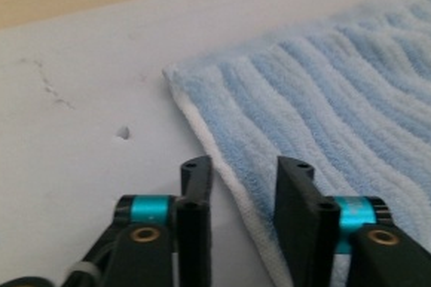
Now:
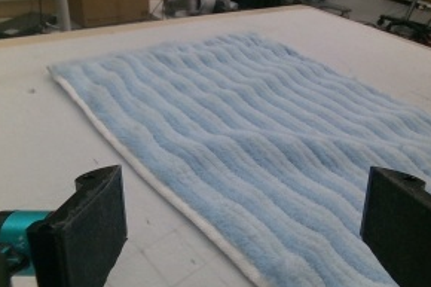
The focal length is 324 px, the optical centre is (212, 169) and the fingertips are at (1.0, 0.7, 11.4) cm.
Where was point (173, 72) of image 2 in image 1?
[392, 87]
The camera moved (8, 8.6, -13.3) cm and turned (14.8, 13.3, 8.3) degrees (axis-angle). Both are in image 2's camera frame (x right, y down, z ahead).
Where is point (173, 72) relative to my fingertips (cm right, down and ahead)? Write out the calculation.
Same point in image 1: (392, 87)
Lens distortion: small
Without the rotation = (392, 87) rotated by (-14.8, -13.3, -8.3) degrees = (293, 159)
Parallax in x = 293 − 173 = 120 px
Pixels from centre = 293 − 212 = 81 px
Depth = (focal length × move right − pixels from centre × move ahead) / parallax = (324 × 8 − 81 × (-13.3)) / 120 = (2592 − (-1077.3)) / 120 = 3669.3 / 120 = 30.6 cm
Right of the camera = (x − centre x) × depth / focal length = (173 − 212) × 30.6 / 324 = -3.7 cm
Down from the camera = (y − centre y) × depth / focal length = (72 − 169) × 30.6 / 324 = -9.2 cm
From the fingertips = (right, down, depth) − fingertips = (-3.7, -9.2, 30.6) − (1.0, 0.7, 11.4) = (-4.7, -9.9, 19.2) cm
Between the fingers? no
